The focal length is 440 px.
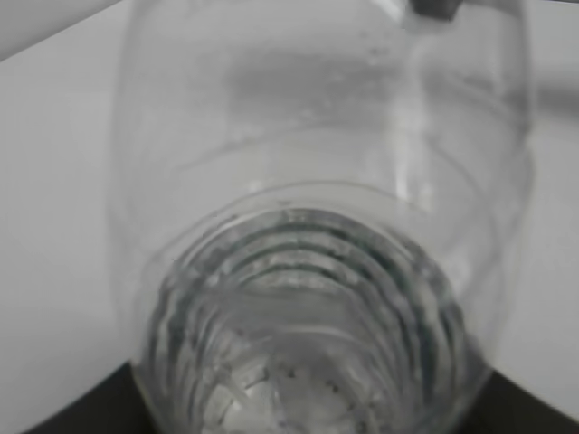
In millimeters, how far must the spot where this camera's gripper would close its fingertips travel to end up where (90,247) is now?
135

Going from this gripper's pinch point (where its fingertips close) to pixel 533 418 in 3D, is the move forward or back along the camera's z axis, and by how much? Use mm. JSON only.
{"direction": "back", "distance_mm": 52}

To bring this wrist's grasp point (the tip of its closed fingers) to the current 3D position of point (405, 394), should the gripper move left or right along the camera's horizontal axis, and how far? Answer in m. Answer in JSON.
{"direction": "right", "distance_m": 0.024}

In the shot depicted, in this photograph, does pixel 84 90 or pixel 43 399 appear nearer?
pixel 43 399

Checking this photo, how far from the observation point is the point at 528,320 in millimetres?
183

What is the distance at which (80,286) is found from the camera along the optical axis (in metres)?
0.20

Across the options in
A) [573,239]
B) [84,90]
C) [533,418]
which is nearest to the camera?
[533,418]

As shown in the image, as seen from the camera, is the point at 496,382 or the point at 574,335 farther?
the point at 574,335

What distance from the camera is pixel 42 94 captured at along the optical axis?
0.31 metres

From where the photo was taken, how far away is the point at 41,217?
22.6 cm

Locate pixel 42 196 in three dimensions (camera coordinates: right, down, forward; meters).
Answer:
(-0.131, -0.003, 0.237)

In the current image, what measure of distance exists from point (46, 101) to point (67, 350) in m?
0.20

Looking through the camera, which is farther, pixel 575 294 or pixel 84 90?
pixel 84 90

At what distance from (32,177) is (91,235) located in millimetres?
62

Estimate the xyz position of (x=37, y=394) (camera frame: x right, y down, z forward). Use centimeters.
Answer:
(-8.9, 6.8, 15.8)

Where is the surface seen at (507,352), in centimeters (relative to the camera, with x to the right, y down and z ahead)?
(8.4, 5.8, 17.3)

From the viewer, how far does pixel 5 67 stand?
0.34 m

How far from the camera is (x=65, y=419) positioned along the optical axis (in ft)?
0.23

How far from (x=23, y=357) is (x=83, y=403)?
11.7cm

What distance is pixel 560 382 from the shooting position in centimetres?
16.4

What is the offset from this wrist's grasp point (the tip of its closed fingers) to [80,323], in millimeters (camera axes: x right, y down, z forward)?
(-87, 17, 61)

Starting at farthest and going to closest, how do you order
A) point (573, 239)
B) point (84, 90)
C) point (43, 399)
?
point (84, 90)
point (573, 239)
point (43, 399)

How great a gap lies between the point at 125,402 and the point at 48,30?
0.44 metres

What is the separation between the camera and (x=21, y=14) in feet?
1.26

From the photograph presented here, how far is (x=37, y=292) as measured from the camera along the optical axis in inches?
7.55

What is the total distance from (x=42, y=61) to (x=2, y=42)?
0.05 m

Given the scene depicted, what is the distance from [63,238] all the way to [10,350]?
0.198ft
